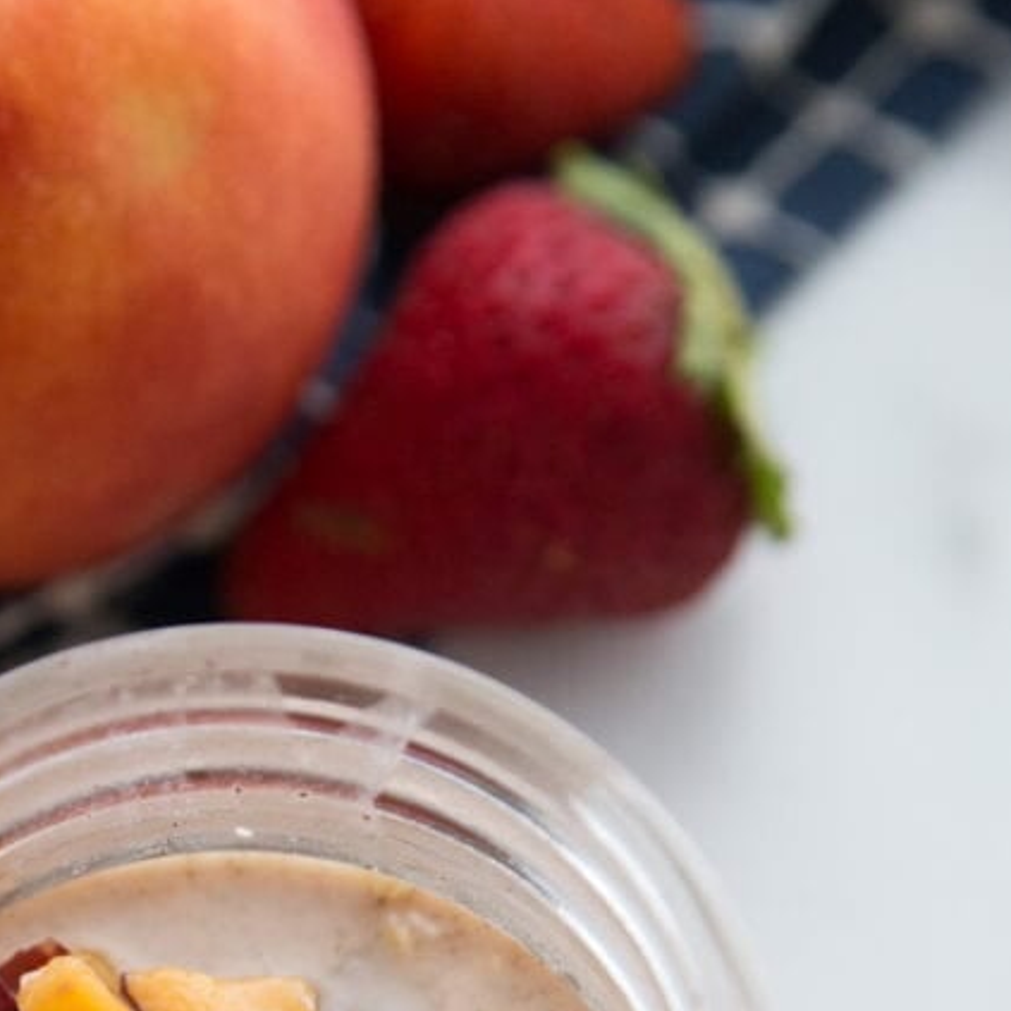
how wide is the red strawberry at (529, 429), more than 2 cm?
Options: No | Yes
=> Yes
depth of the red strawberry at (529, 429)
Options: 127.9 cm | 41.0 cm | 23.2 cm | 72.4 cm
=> 41.0 cm
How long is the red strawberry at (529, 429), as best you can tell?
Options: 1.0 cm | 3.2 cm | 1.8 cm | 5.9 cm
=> 5.9 cm
